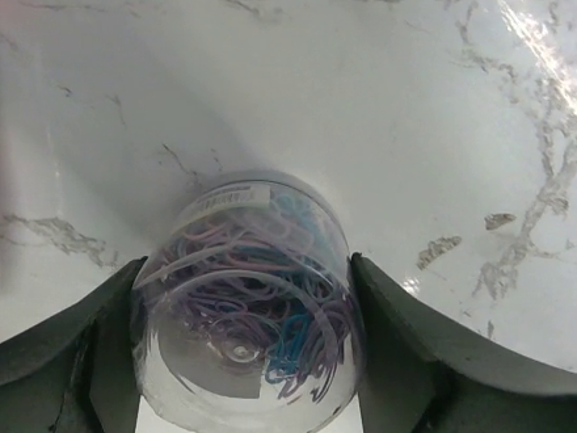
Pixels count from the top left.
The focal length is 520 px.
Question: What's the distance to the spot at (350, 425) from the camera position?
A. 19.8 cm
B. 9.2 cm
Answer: A.

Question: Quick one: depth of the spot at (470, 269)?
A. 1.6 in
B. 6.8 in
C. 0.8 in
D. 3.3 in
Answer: B.

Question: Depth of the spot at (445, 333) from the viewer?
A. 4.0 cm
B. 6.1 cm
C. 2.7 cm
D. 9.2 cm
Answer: D.

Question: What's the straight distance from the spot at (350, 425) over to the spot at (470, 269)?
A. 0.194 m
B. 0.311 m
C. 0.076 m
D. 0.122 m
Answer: C.

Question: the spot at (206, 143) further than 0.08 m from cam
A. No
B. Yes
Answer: B.

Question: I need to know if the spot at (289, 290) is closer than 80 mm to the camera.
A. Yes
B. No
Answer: B.

